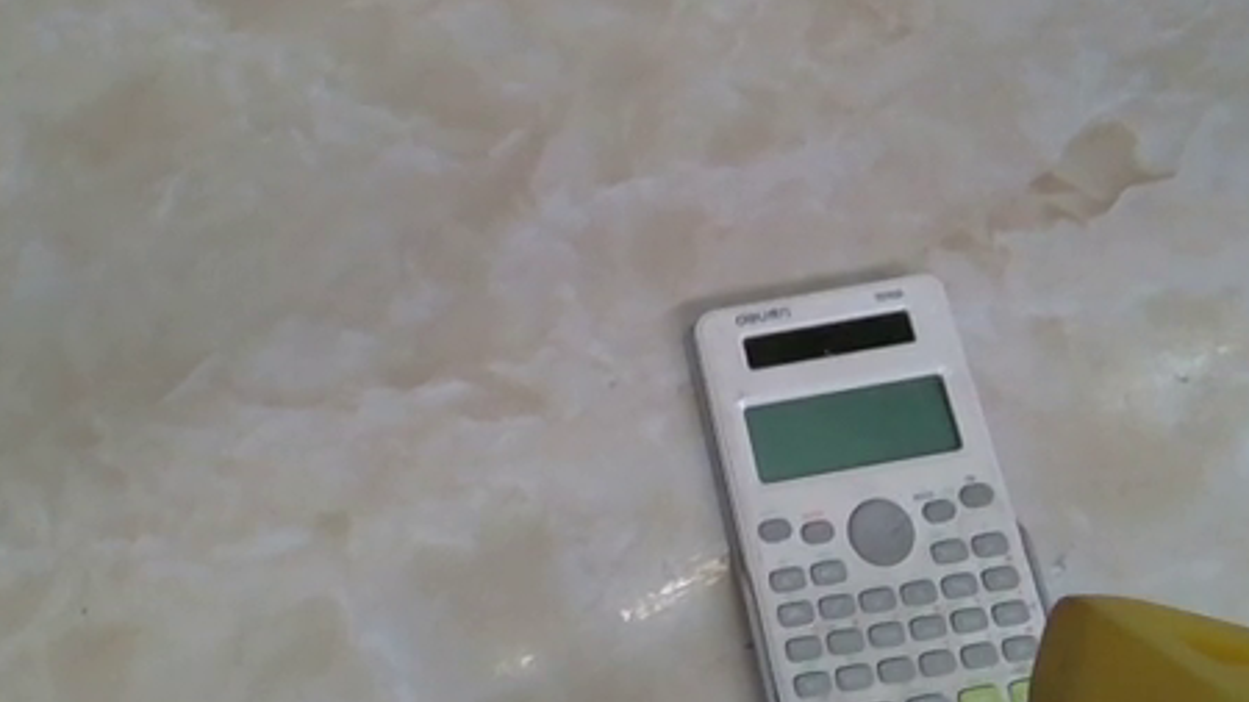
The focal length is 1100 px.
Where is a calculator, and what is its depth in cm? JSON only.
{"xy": [881, 575], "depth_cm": 30.5}
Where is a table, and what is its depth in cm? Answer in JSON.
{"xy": [170, 129], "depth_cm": 38.4}
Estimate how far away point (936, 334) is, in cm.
32.6
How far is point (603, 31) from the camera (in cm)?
38.2
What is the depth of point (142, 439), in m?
0.349
